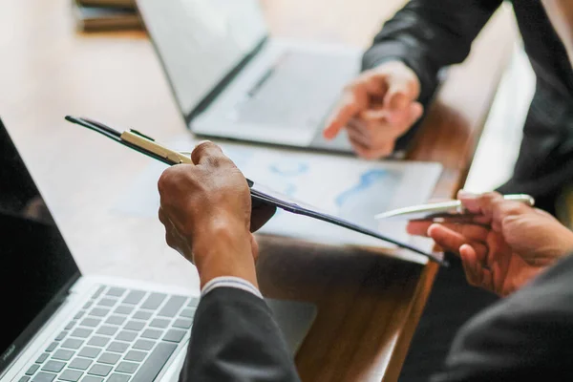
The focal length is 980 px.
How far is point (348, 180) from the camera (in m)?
0.996
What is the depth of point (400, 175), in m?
1.001
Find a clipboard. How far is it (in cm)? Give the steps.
Location: (254, 187)
Edges: (68, 116), (446, 265)
Apparent size = sqrt((446 - 68)^2 + (265 - 116)^2) = 406 px
Physical size: about 31.0 cm
Depth = focal length * physical size / apparent size = 980 * 31.0 / 406 = 74.8 cm
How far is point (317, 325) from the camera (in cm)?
80.2
